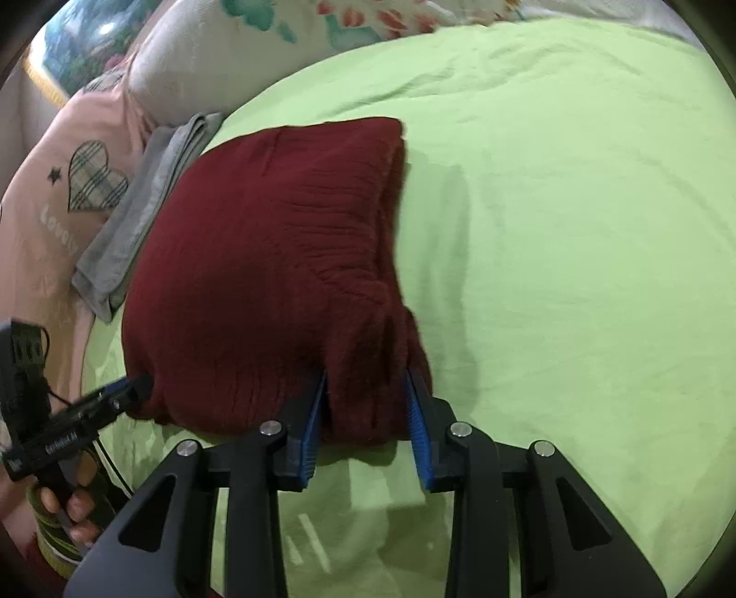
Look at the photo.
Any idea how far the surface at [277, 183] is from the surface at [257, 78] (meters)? 0.497 m.
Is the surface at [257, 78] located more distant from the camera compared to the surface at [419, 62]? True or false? True.
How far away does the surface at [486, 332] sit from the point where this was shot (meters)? 0.115 m.
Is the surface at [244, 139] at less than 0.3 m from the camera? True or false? True.
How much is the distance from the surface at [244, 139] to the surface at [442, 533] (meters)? 0.305 m.
